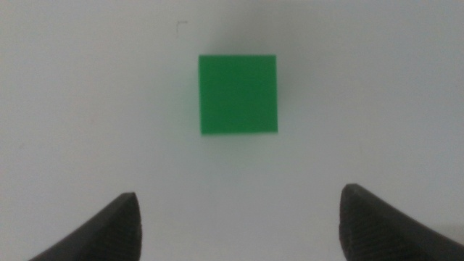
Q: Determine the physical width of the green cube.
A: 4.7 cm or so.
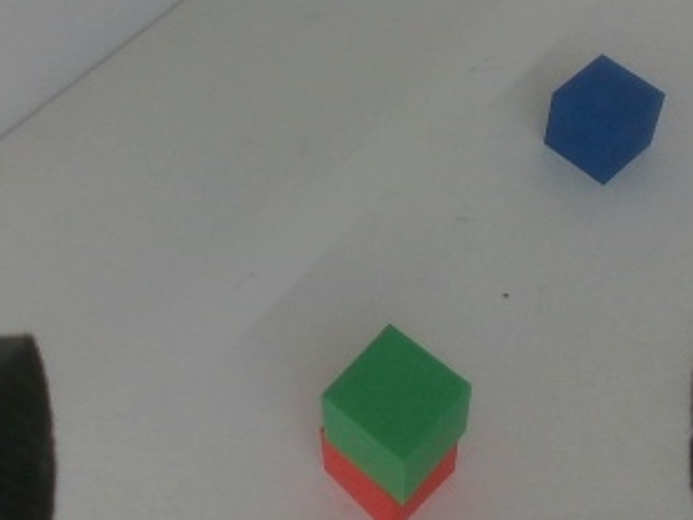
Q: Determine the physical width of the blue cube at 605,103.
A: 6.7 cm or so.
